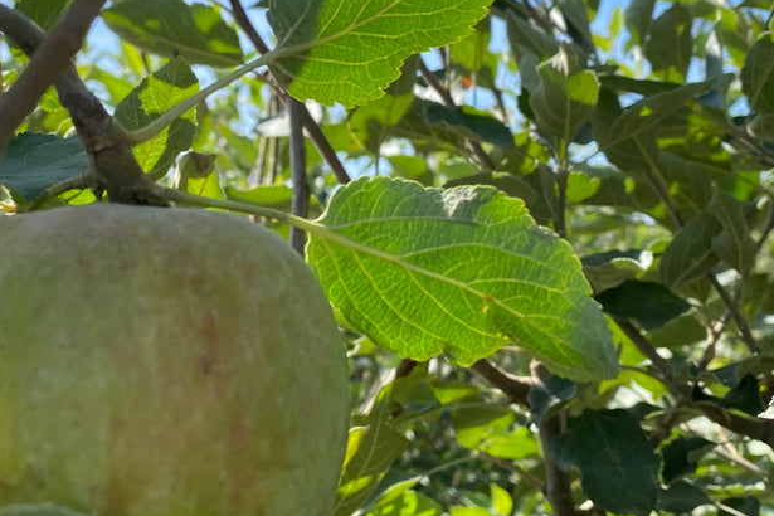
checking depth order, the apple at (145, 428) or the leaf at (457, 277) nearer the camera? apple
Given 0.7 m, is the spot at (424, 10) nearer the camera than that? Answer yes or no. yes
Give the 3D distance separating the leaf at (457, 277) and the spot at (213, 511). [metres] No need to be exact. 0.08
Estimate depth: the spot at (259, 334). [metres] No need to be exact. 0.28
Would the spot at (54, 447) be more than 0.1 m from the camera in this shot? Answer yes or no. yes
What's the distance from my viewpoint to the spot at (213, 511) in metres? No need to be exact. 0.26
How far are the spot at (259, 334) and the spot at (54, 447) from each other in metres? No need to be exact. 0.04
